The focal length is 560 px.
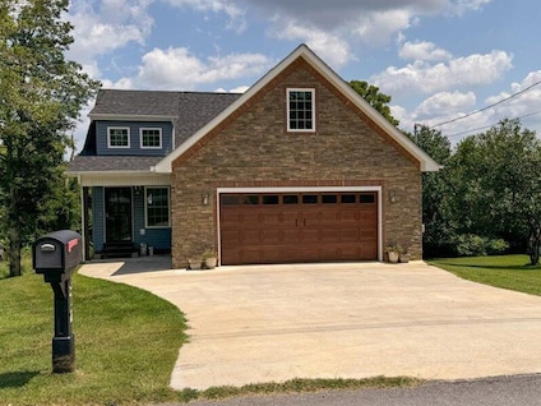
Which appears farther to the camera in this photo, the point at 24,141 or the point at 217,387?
the point at 24,141

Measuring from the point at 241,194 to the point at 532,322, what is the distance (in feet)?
33.1

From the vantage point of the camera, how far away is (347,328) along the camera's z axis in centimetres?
823

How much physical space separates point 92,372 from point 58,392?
73 centimetres

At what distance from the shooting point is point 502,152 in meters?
23.0

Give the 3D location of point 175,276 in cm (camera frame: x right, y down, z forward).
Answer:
(-254, 197, 1524)

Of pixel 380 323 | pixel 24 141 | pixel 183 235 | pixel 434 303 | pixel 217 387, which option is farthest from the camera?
pixel 24 141

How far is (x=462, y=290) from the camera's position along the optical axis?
12.0 metres

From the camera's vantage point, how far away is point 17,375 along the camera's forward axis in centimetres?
604

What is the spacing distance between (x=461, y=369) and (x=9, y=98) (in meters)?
10.2

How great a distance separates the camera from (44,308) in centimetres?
1164

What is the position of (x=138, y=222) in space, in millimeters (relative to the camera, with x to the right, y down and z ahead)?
(-5015, 754, 21696)

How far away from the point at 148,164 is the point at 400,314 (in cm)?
1399

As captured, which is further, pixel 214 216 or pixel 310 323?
pixel 214 216

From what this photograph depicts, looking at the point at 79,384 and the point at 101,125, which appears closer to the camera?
the point at 79,384

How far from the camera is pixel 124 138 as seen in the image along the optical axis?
22.5m

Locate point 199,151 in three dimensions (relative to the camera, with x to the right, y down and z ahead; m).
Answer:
(-2.07, -1.52, 16.61)

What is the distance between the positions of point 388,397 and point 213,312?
17.2ft

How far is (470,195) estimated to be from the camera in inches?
961

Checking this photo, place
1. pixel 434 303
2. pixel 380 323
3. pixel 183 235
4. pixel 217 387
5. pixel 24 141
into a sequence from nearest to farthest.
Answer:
1. pixel 217 387
2. pixel 380 323
3. pixel 434 303
4. pixel 183 235
5. pixel 24 141

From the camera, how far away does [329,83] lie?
17.1m

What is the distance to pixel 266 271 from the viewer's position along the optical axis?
51.3 ft

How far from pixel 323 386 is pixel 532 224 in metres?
19.9
